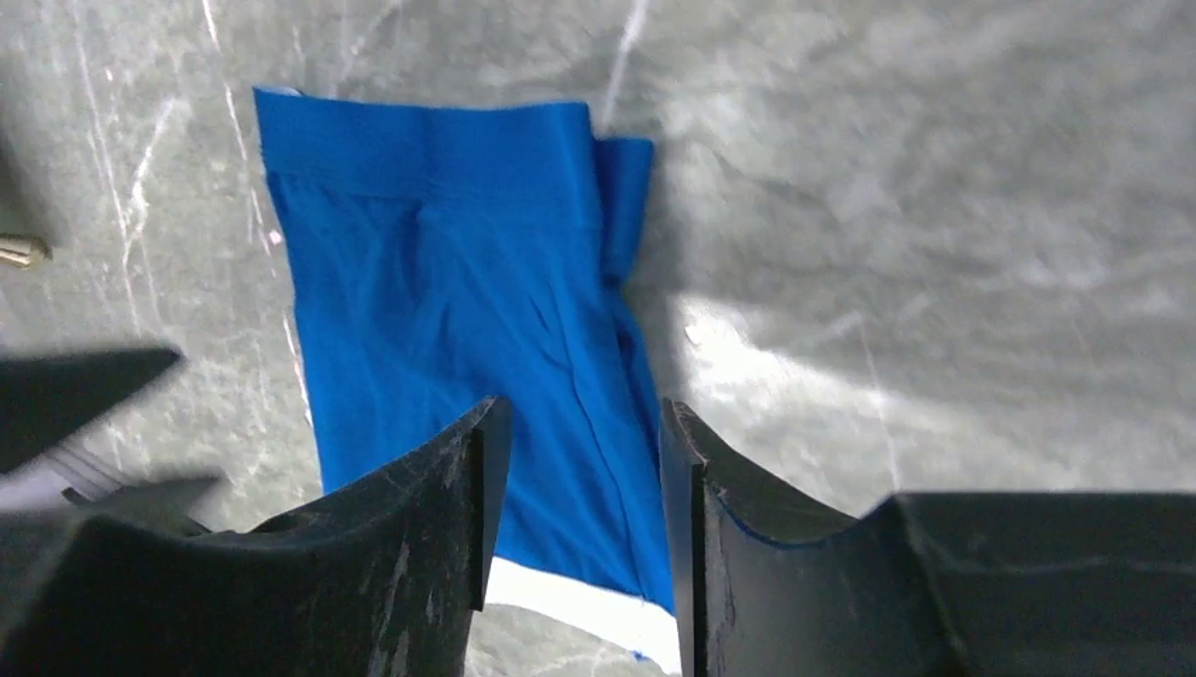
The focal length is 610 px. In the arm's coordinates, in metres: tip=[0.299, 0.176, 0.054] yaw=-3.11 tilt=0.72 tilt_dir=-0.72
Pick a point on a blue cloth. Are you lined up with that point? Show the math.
Blue cloth: pixel (463, 212)
Spot straight below the gripper: (668, 350)
Gap right in the picture ≈ -0.070 m
Gap up in the picture ≈ 0.035 m
Picture right, in the arm's axes = (cos(yaw), sin(yaw)) = (cos(-3.11), sin(-3.11)) = (-1.000, -0.032)
Picture up, in the arm's axes = (-sin(yaw), cos(yaw)) = (0.032, -1.000)
Move = gap right × picture right + gap up × picture up = -0.070 × (-1.000, -0.032) + 0.035 × (0.032, -1.000) = (0.071, -0.033) m
Goal = tip + move = (0.299, 0.176) + (0.071, -0.033) = (0.370, 0.143) m
Distance to move = √(0.071² + (-0.033)²) = 0.078 m
Lined up (within 0.02 m)? 0.078 ≥ 0.02, so no
